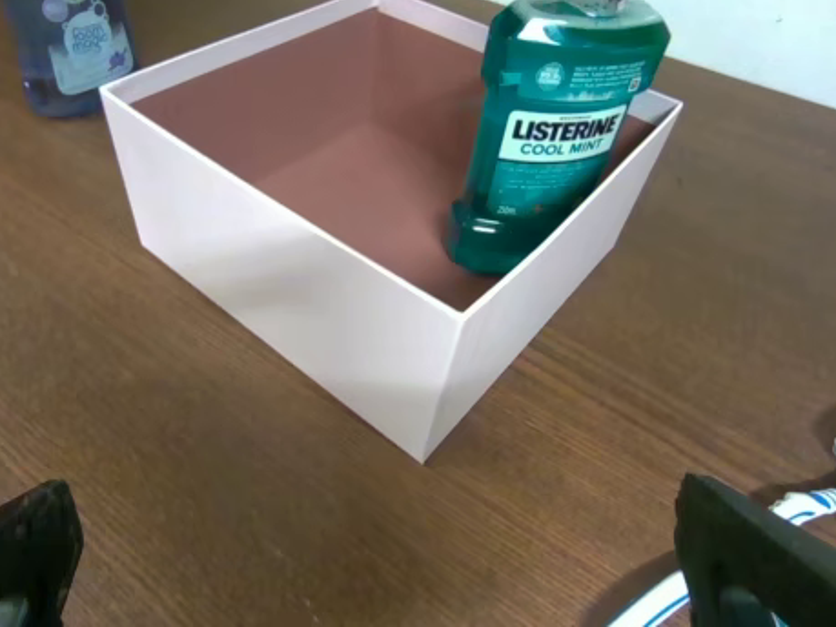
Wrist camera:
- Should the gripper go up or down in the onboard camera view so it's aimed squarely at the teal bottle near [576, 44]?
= up
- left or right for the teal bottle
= right
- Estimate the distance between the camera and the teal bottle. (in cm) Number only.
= 23.0
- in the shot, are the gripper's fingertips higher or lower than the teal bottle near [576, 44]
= lower
